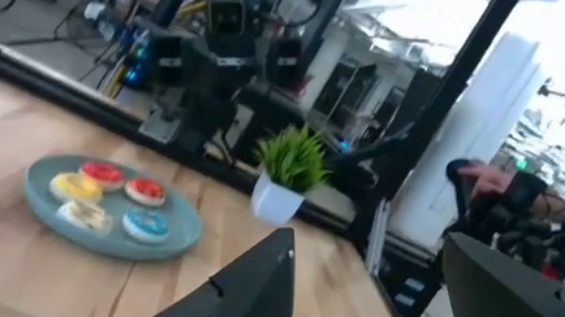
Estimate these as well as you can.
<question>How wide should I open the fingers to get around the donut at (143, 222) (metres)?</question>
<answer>~0.04 metres.</answer>
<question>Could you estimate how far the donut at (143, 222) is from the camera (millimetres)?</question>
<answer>~424 millimetres.</answer>
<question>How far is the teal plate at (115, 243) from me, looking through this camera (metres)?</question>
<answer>~0.38 metres.</answer>
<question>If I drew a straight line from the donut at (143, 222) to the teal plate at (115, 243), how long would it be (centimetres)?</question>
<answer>~5 centimetres.</answer>
